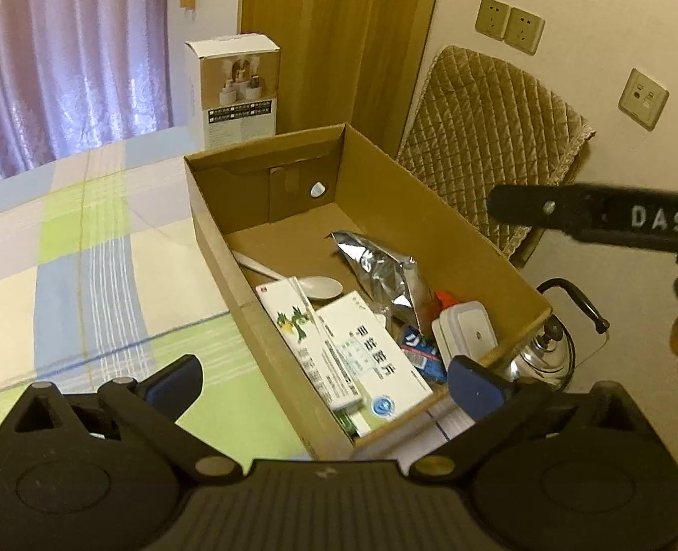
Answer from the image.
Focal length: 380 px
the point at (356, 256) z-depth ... 0.422 m
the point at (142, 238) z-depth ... 0.451 m
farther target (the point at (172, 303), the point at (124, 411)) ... the point at (172, 303)
